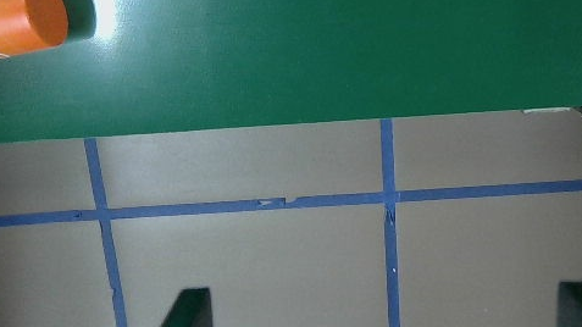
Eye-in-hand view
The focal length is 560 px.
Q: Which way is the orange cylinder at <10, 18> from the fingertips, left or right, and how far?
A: Left: 21.6 cm.
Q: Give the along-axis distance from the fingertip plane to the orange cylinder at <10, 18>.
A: 19.8 cm.
